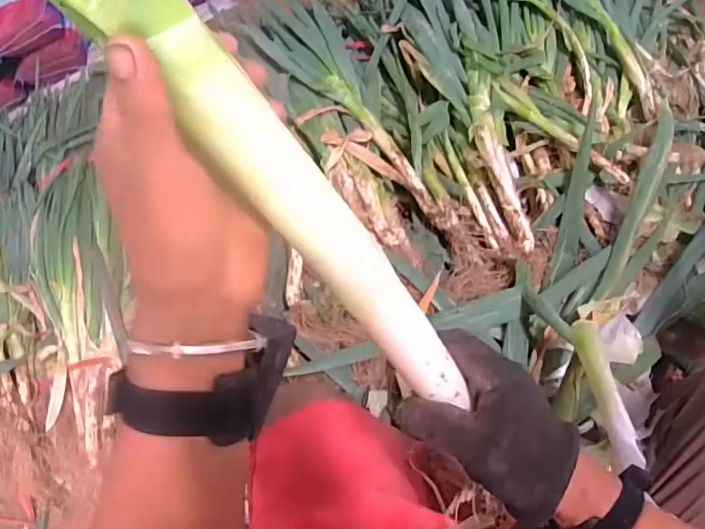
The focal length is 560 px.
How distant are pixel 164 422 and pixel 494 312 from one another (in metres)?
0.649

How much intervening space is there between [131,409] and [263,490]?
0.802ft

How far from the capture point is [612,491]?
0.955 ft

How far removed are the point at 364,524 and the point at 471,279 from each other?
1.852ft

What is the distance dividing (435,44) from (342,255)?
91.8 centimetres

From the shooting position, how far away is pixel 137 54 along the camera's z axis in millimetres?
180

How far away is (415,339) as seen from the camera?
29.2 cm

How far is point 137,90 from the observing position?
0.184 m

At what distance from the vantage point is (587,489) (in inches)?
11.59

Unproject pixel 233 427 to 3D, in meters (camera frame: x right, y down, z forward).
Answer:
(-0.055, 0.076, 0.249)

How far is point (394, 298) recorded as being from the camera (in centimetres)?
28.0

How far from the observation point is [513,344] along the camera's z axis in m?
0.777

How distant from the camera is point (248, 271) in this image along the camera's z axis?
245 mm

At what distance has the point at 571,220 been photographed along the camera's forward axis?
3.034 ft

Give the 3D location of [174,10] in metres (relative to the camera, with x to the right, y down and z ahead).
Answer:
(-0.061, -0.094, 0.181)

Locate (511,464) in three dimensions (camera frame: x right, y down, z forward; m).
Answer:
(0.094, 0.111, 0.293)
